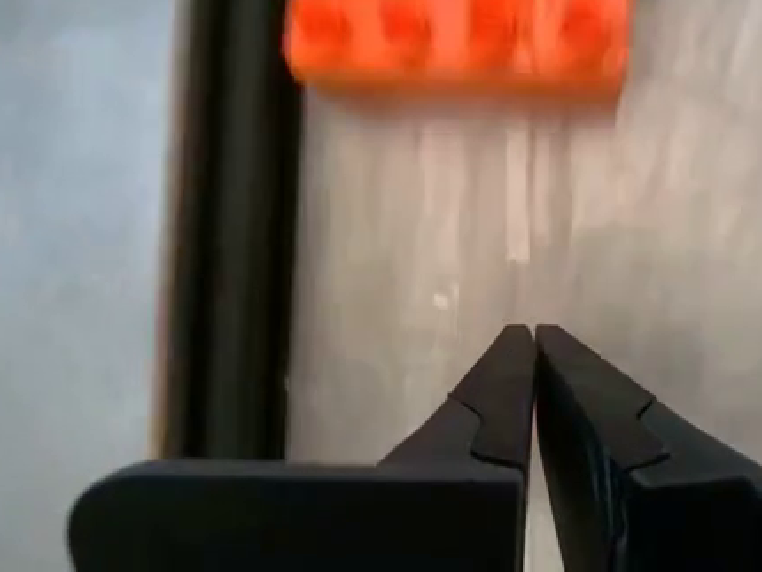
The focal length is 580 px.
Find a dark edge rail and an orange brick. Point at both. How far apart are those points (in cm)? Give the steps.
Dark edge rail: at (238, 200), depth ≈ 12.2 cm
Orange brick: at (459, 9), depth ≈ 10.0 cm
Difference across the image ≈ 5.7 cm
Depth difference = 12.2 − 10.0 = 2.2 cm
Distance = √(difference across the image² + depth difference²) = √(5.7² + 2.2²) = 6.1 cm
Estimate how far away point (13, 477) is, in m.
0.14
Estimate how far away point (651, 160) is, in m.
0.11
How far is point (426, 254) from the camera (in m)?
0.12
